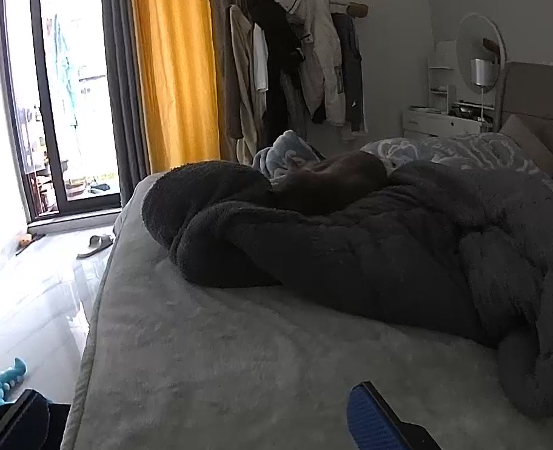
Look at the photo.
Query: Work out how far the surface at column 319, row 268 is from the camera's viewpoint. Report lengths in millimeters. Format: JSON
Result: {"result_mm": 500}
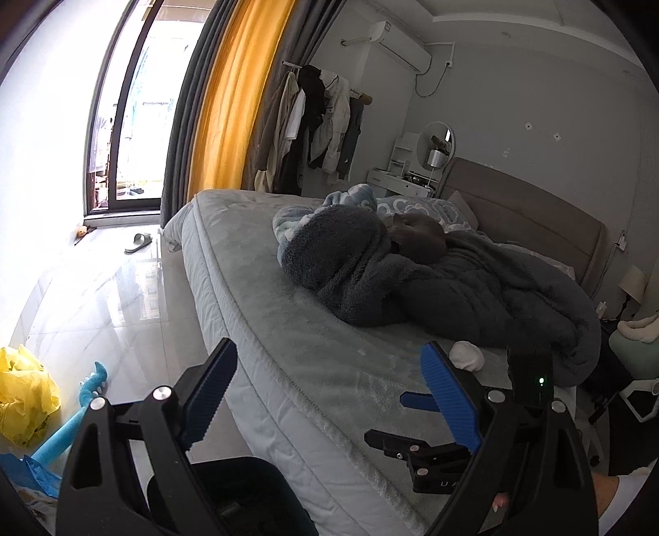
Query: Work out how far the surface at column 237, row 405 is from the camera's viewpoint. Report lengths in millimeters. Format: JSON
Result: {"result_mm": 384}
